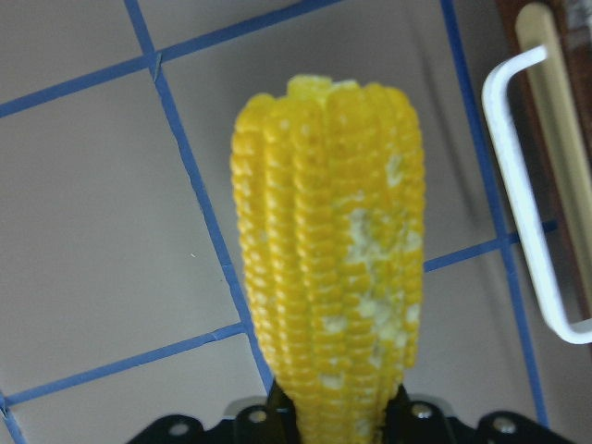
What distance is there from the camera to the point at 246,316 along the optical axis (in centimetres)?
39.0

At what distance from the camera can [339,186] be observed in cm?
10.0

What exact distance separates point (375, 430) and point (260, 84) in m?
0.294

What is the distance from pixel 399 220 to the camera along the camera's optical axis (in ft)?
0.351

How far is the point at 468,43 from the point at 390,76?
7.0cm

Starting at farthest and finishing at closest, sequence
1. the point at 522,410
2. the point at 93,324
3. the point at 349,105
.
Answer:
the point at 522,410
the point at 93,324
the point at 349,105

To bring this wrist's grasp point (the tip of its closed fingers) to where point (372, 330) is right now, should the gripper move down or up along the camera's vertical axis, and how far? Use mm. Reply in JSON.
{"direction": "up", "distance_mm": 29}

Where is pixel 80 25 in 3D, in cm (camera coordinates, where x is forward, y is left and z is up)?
(34.2, 17.5, 15.9)

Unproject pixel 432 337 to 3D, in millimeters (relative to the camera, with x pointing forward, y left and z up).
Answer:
(401, -125, -106)

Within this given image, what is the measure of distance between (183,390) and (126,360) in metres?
0.060

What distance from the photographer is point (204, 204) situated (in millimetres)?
371

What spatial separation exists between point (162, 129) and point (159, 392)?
0.790 ft

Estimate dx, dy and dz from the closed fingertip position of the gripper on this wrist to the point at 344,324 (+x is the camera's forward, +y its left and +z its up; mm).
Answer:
(-49, 0, 31)

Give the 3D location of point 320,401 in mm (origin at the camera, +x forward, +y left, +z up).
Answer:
(120, -6, -50)

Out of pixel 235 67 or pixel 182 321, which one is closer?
pixel 235 67

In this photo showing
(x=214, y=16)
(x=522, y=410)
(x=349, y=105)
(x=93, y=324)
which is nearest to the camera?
(x=349, y=105)

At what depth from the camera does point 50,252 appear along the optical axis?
373 millimetres

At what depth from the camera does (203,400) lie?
0.403 metres

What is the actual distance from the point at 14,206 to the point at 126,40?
17.0 cm

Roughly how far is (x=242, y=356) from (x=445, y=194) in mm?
235

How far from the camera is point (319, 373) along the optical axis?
11.7cm

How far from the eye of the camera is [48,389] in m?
0.396

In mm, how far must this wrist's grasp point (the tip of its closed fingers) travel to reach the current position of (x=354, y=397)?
41

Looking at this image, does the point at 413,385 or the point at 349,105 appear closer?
the point at 349,105

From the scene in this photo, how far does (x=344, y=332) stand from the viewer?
0.112m

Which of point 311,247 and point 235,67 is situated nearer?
point 311,247

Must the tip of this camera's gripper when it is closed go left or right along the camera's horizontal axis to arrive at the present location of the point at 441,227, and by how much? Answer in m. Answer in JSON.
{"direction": "right", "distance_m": 0.115}
